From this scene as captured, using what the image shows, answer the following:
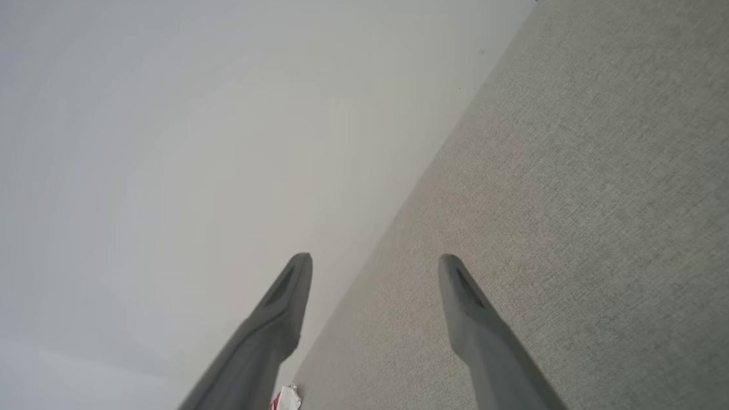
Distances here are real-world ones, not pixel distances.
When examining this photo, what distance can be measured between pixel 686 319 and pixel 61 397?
4.852 feet

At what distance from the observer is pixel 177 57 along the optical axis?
523 millimetres

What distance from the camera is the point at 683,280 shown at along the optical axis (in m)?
0.119

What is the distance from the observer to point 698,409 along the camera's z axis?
10.2cm

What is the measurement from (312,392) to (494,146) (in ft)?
1.436

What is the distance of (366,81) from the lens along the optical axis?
1.794ft

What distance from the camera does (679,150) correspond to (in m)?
0.137

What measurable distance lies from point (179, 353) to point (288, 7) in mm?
905

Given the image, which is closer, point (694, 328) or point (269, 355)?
point (269, 355)

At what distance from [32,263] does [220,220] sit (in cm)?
47.9

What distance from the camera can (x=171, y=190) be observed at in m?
0.642

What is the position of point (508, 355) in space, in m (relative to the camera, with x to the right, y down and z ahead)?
(0.033, 0.034, 0.072)

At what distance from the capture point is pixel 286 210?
66.6 cm

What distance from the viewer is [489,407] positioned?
2.69 inches

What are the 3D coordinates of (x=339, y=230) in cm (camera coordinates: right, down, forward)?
(-5.3, 5.5, 69.2)

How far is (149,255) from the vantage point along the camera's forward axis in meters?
0.719

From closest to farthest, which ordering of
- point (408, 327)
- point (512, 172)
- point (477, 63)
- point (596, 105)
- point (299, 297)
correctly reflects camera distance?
point (299, 297), point (596, 105), point (512, 172), point (408, 327), point (477, 63)

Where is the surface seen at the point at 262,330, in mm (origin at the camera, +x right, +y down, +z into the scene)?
(-25, 31, 78)

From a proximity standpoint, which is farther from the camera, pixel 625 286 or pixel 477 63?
pixel 477 63

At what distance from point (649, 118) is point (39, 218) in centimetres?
97.4

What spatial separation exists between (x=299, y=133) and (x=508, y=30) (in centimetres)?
38.7

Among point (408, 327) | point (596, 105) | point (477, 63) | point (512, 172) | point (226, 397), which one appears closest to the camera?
point (226, 397)
